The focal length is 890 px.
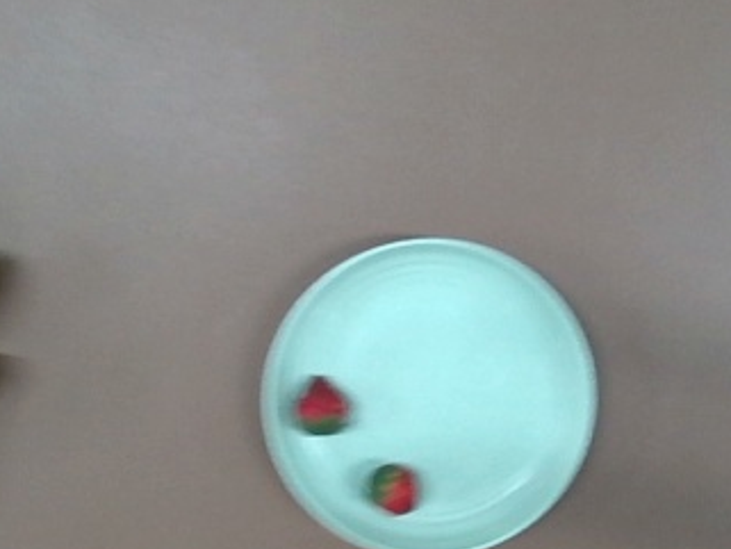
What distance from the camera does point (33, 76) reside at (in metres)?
0.550

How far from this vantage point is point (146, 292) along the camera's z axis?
558 millimetres

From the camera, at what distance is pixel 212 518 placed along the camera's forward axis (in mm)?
567

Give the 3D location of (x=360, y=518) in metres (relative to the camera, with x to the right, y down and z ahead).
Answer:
(-0.003, 0.154, 0.547)

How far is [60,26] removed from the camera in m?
0.548

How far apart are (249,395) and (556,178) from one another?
234 millimetres

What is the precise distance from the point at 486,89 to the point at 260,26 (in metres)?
0.139

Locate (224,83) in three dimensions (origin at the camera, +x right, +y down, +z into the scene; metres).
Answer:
(-0.084, -0.113, 0.547)

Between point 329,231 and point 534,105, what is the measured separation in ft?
0.475

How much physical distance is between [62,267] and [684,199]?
386 millimetres

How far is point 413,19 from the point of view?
1.771 feet

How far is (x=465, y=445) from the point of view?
1.809 feet

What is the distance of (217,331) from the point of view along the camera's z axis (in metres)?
0.558

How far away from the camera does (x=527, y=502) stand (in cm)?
53.8

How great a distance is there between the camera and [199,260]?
1.823 feet

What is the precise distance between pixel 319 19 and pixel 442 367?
22.1 cm

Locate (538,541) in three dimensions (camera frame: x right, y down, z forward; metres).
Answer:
(0.114, 0.175, 0.560)

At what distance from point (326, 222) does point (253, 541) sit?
8.36 inches
